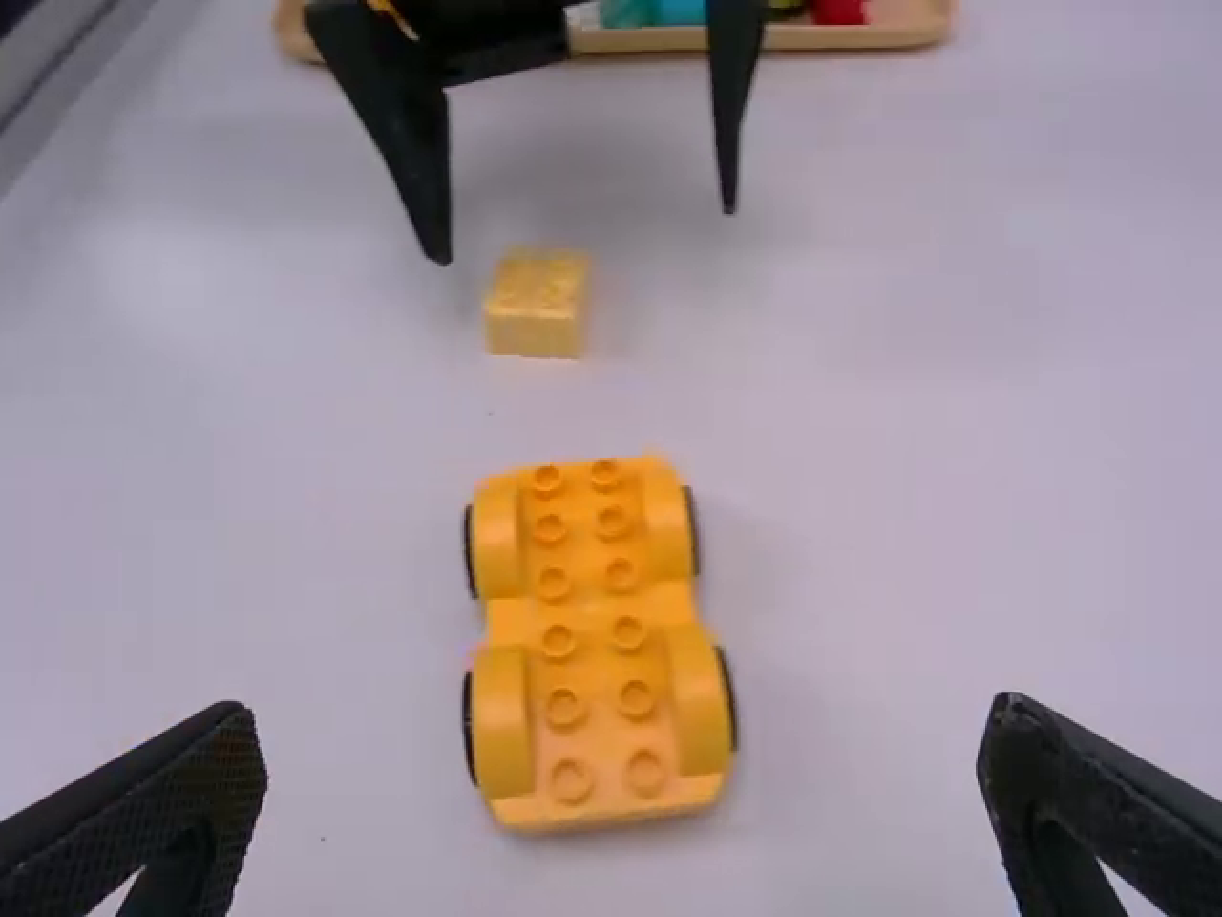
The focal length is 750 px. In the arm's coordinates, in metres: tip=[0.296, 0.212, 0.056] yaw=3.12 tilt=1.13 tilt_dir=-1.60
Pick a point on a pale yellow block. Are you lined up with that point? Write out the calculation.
Pale yellow block: pixel (537, 297)
Going straight down, the gripper lands at: (615, 881)
Error right in the picture ≈ -0.027 m
Error up in the picture ≈ 0.177 m
Picture right, in the arm's axes = (cos(yaw), sin(yaw)) = (cos(3.12), sin(3.12)) = (-1.000, 0.022)
Picture up, in the arm's axes = (-sin(yaw), cos(yaw)) = (-0.022, -1.000)
Move = error right · picture right + error up · picture up = -0.027 · (-1.000, 0.022) + 0.177 · (-0.022, -1.000) = (0.023, -0.178) m
Target = tip + move = (0.296, 0.212) + (0.023, -0.178) = (0.319, 0.034) m
Length of the move = √(0.023² + (-0.178)²) = 0.179 m
Lined up (within 0.02 m)? 0.179 ≥ 0.02, so no
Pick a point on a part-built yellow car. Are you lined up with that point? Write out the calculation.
Part-built yellow car: pixel (596, 688)
Going straight down, the gripper lands at: (615, 881)
Error right in the picture ≈ -0.005 m
Error up in the picture ≈ 0.036 m
Picture right, in the arm's axes = (cos(yaw), sin(yaw)) = (cos(3.12), sin(3.12)) = (-1.000, 0.022)
Picture up, in the arm's axes = (-sin(yaw), cos(yaw)) = (-0.022, -1.000)
Move = error right · picture right + error up · picture up = -0.005 · (-1.000, 0.022) + 0.036 · (-0.022, -1.000) = (0.004, -0.036) m
Target = tip + move = (0.296, 0.212) + (0.004, -0.036) = (0.300, 0.176) m
Length of the move = √(0.004² + (-0.036)²) = 0.036 m
Lined up (within 0.02 m)? 0.036 ≥ 0.02, so no
